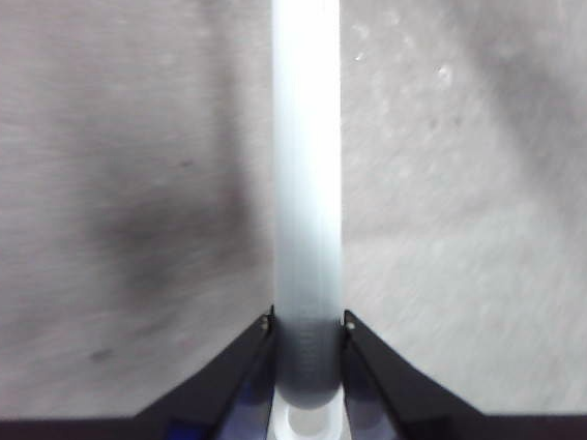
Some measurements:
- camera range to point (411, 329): 0.298 m
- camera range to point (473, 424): 0.055 m
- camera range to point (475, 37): 0.430 m
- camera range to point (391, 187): 0.339 m
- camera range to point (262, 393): 0.110 m
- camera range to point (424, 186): 0.347 m
